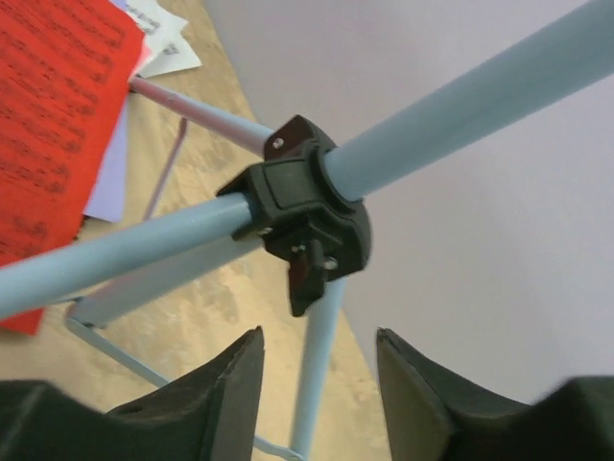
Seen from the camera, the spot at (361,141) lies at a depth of 13.0 cm.
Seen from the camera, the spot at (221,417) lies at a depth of 7.3 cm.
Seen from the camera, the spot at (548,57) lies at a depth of 10.0 cm.
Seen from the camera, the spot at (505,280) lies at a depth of 45.1 cm.
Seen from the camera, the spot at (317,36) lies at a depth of 50.7 cm.
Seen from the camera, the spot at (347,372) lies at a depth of 50.8 cm.
